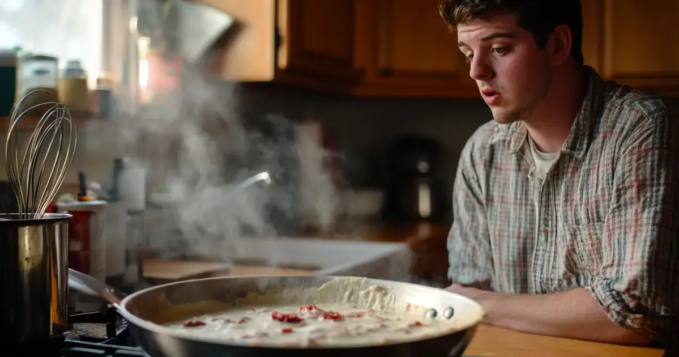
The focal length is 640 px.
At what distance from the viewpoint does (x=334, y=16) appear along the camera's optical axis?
2643 millimetres

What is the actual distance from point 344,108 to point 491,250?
1842 millimetres

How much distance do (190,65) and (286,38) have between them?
1.10 ft

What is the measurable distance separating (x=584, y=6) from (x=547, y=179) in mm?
1709

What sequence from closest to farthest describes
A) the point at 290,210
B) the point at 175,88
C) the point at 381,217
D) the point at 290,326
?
the point at 290,326, the point at 175,88, the point at 290,210, the point at 381,217

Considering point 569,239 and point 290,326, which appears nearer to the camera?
point 290,326

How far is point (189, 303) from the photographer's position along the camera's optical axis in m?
0.93

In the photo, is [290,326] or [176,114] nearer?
[290,326]

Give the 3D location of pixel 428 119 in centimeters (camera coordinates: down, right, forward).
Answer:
(-32, 48, 344)

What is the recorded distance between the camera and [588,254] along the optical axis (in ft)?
4.45

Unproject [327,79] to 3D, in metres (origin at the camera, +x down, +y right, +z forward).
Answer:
(-0.41, -0.05, 2.66)

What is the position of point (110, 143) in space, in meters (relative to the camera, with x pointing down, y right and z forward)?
(-0.10, -0.65, 1.81)

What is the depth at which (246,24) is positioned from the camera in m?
2.18

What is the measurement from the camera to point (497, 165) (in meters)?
1.57

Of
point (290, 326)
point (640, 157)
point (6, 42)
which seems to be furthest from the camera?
point (6, 42)

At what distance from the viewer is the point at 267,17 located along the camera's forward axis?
217 centimetres

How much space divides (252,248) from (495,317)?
117 cm

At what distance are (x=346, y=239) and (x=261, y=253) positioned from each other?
0.30 meters

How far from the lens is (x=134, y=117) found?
6.37 ft

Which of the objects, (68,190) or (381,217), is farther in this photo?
(381,217)

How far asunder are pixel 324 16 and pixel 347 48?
289 millimetres

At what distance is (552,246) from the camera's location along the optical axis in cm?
143

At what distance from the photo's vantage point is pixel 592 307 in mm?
1173
